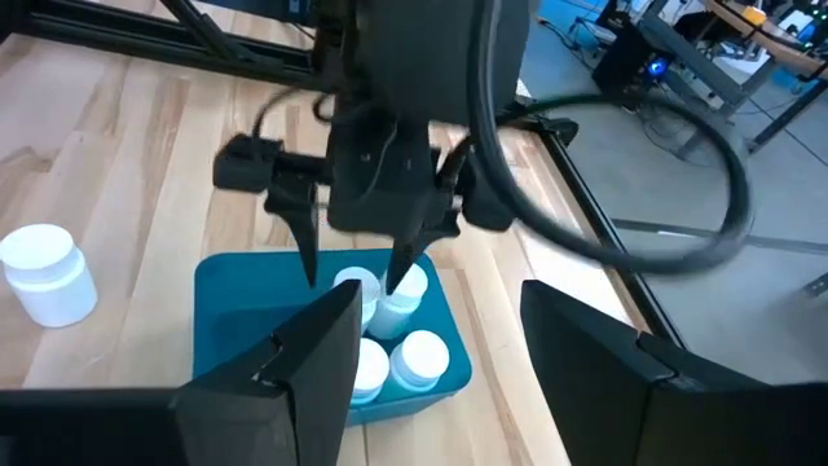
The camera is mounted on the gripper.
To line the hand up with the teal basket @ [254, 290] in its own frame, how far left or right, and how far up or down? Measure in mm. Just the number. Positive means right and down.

-139, 108

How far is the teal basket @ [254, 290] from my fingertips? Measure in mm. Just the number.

269

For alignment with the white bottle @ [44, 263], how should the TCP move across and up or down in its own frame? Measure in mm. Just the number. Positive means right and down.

-237, 52

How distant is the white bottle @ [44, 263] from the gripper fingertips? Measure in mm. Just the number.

278

